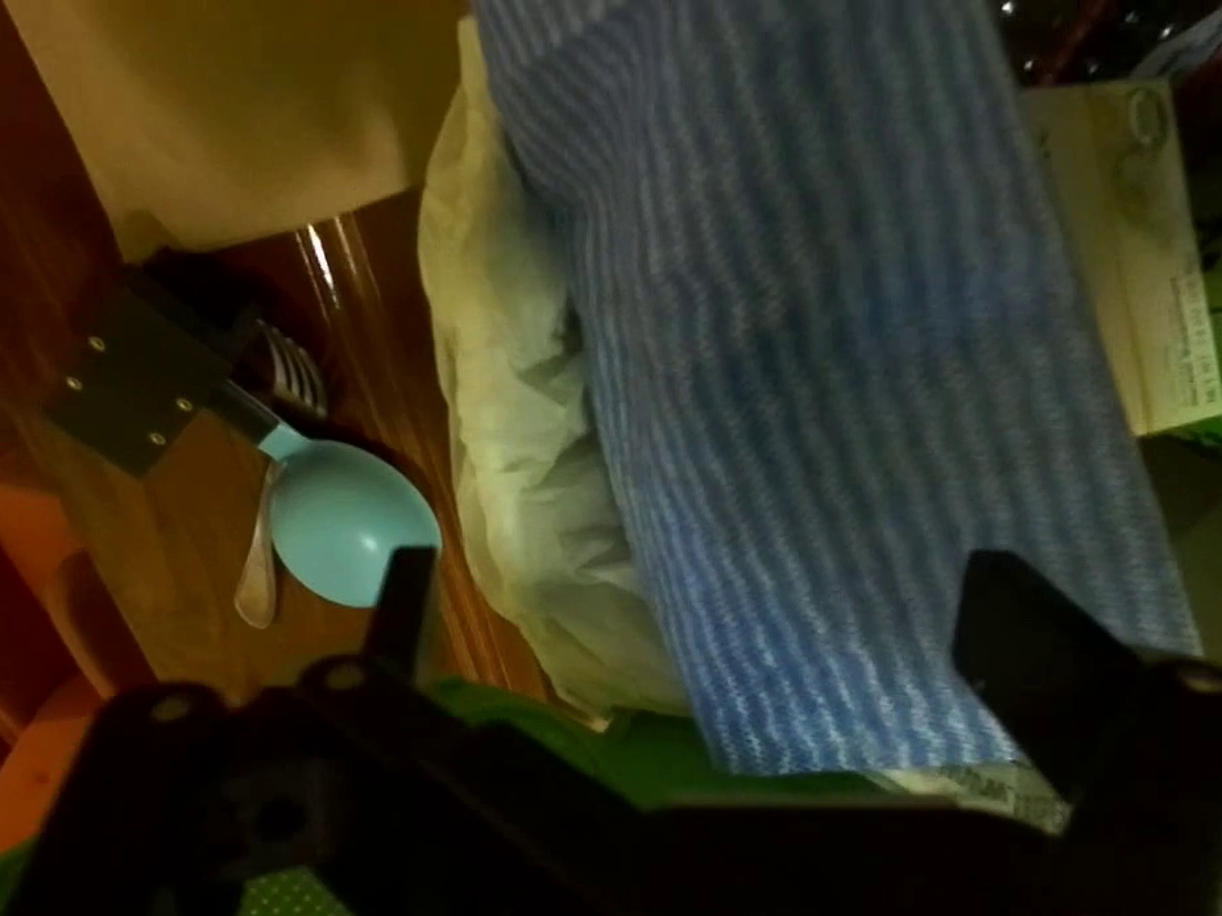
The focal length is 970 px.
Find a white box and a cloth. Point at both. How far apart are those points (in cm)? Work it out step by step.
White box: pixel (1136, 251), depth ≈ 21.6 cm
Cloth: pixel (846, 369), depth ≈ 17.2 cm
Offset across the image ≈ 8.6 cm
Depth offset = 21.6 − 17.2 = 4.4 cm
Total distance = √(offset across the image² + depth offset²) = √(8.6² + 4.4²) = 9.7 cm
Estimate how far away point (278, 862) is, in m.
0.115
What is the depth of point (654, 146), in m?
0.173
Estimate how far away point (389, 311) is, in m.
0.338
